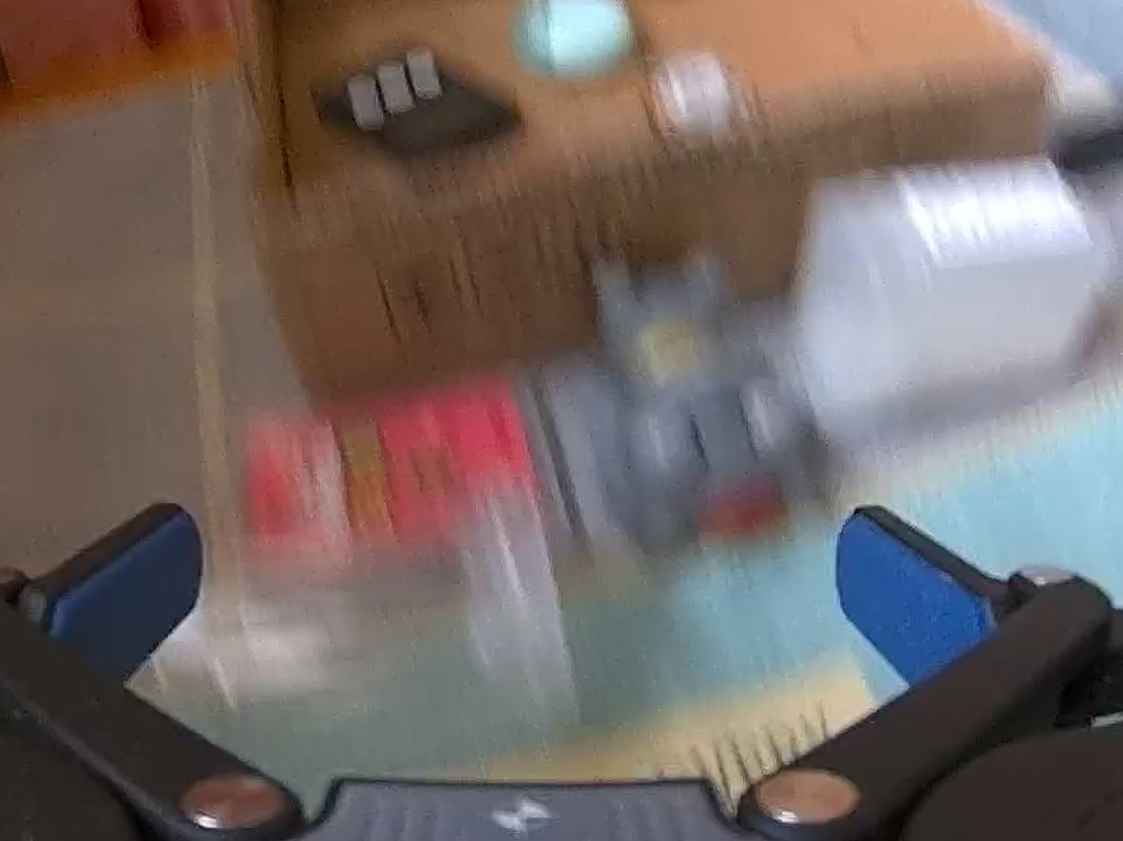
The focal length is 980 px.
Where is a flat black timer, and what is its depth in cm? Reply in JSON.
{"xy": [421, 112], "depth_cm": 35.4}
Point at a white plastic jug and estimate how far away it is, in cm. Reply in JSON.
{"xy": [950, 280], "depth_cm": 23.5}
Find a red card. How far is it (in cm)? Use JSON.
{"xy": [388, 463], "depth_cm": 26.3}
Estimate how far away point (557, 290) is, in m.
0.274
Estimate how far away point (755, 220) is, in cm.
27.8
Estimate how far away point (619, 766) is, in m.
0.205
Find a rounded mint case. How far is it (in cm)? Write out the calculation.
Pixel: (571, 29)
Opposite edges: (511, 27), (633, 27)
Size in pixels = 633 - 511 = 122 px
Physical size ~ 5.0 cm
Depth = focal length * physical size / size in pixels = 980 * 5.0 / 122 = 40.2 cm
